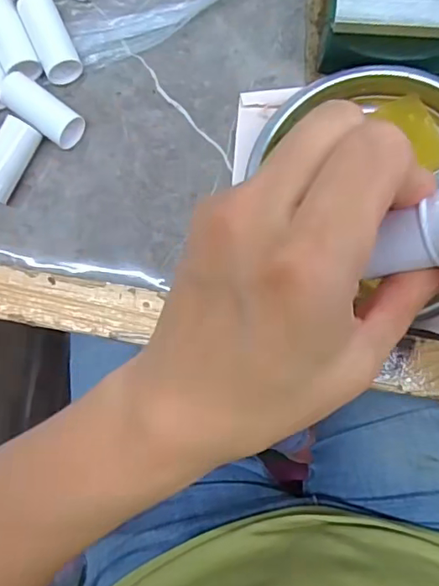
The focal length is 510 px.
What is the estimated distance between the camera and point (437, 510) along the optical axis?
0.353 meters

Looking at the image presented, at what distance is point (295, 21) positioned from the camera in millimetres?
295

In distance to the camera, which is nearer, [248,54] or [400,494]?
[248,54]

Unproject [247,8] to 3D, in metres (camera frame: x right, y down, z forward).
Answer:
(0.016, -0.163, 0.300)

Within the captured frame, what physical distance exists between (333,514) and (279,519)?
0.038 meters

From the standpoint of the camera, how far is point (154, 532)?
0.388 meters

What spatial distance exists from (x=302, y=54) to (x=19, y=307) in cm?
20.9

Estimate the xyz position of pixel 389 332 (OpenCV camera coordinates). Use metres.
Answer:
(0.055, 0.013, 0.167)

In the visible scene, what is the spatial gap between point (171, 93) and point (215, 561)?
29.6cm

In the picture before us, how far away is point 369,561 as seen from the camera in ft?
1.001

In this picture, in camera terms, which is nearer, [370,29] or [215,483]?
[370,29]

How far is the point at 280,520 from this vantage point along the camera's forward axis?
35.1 cm

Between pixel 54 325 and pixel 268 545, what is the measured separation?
19.7 cm

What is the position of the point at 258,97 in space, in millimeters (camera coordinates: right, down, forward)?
(22, -108, 288)

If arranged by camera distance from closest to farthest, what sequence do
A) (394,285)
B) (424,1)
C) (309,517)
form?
(394,285)
(424,1)
(309,517)

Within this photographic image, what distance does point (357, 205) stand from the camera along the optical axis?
133mm

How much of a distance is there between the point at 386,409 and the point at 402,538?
0.089 metres

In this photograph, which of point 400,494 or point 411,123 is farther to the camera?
point 400,494

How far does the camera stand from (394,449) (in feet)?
1.217

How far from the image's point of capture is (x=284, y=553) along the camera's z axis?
317 mm

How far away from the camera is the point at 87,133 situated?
0.985 feet

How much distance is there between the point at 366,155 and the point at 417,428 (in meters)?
0.287

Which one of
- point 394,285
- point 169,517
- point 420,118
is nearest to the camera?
point 394,285
